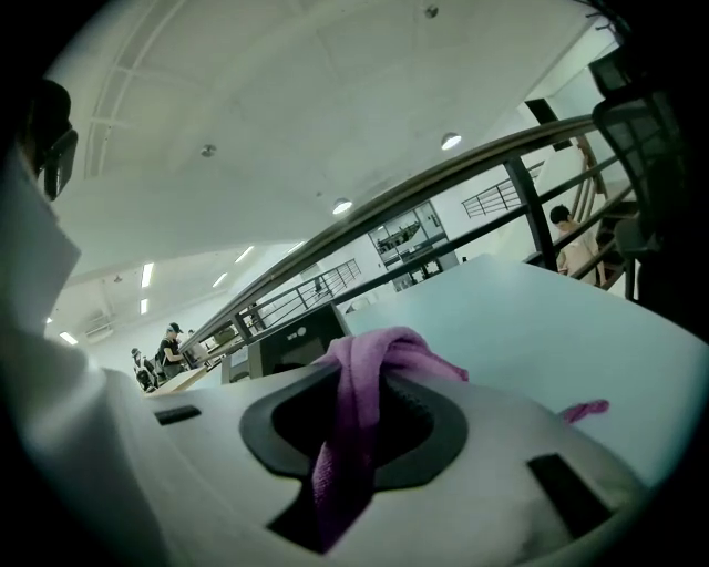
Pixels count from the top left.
For pixel (370, 428) and pixel (253, 233), which is farther from the camera?
Answer:
Probably pixel (253, 233).
Which is more close to camera, the cloth near (371, 372) or pixel (230, 184)?
Answer:
Pretty sure it's the cloth near (371, 372).
Looking at this photo, is pixel (228, 230) or pixel (295, 165) farther from where the picture was taken?
Answer:
That would be pixel (295, 165).
Quick check: how far is pixel (228, 230) from the cloth near (371, 372), in metres?
Answer:
Roughly 3.35 m in a straight line.
Okay, how far behind pixel (374, 406) does pixel (283, 138) sit, in metres?
Answer:
It's 2.21 m deeper.
Pixel (374, 406) is how far from pixel (253, 233), in metres?
Answer:
Roughly 3.66 m in a straight line.
